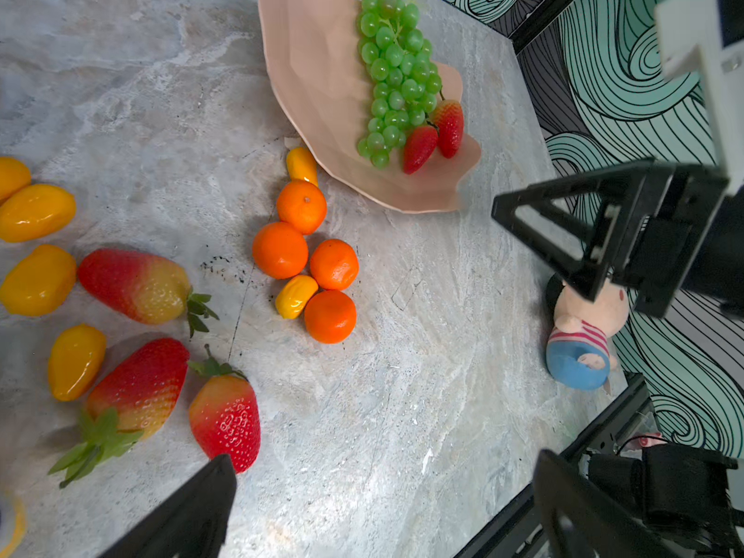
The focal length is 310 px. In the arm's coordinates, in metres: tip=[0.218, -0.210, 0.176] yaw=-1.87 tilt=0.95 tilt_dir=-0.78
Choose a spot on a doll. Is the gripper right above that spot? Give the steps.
Doll: pixel (578, 337)
Spot straight below the gripper: (261, 433)
Offset right in the image: about 0.383 m
Offset up in the image: about 0.092 m
Image right, in the arm's axes = (cos(yaw), sin(yaw)) = (cos(-1.87), sin(-1.87)) = (-0.295, -0.956)
Image up, in the arm's axes = (-sin(yaw), cos(yaw)) = (0.956, -0.295)
Move = offset right * image right + offset up * image up = 0.383 * (-0.295, -0.956) + 0.092 * (0.956, -0.295) = (-0.025, -0.393) m
New position = tip + move = (0.218, -0.210) + (-0.025, -0.393) = (0.193, -0.603) m
Length of the move = sqrt((-0.025)^2 + (-0.393)^2) = 0.394 m
Lined up (within 0.02 m)? 0.394 >= 0.02, so no
